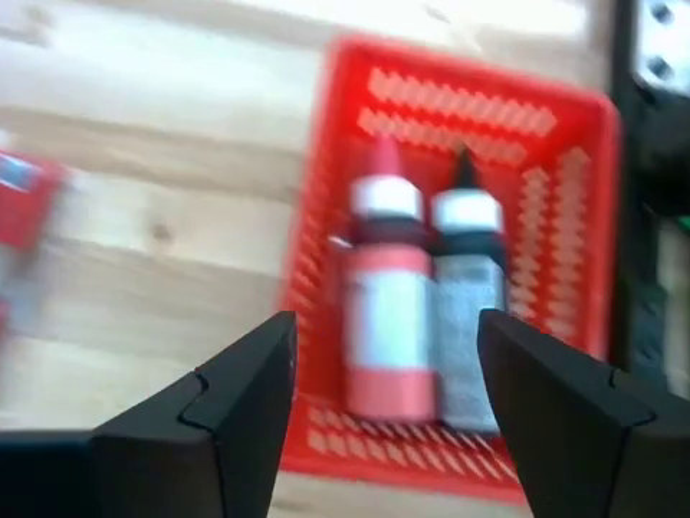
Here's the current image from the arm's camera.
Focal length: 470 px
Prompt: Camera distance of the grey bottle seen at (467,294)?
Response: 18.6 cm

Prompt: Looking at this photo, would you say the red bottle seen at (384,294) is nearer to the camera than the spot at pixel (587,392)?
Response: no

Prompt: Relative to the camera, is the spot at pixel (689,396) farther off than the spot at pixel (246,374)?
Response: yes

Prompt: Is it the spot at pixel (651,230) or the spot at pixel (453,433) that's closer to the camera?
Response: the spot at pixel (453,433)

Prompt: Work out which of the spot at pixel (479,376) and the spot at pixel (252,146) is closer to the camera.
Response: the spot at pixel (479,376)

Prompt: Now find how far the red bottle seen at (384,294) is from the grey bottle seen at (467,294).
Response: 3.5 cm

Prompt: Report the point-to-point distance between the spot at pixel (479,376) and the spot at pixel (587,392).
Response: 11.9 cm

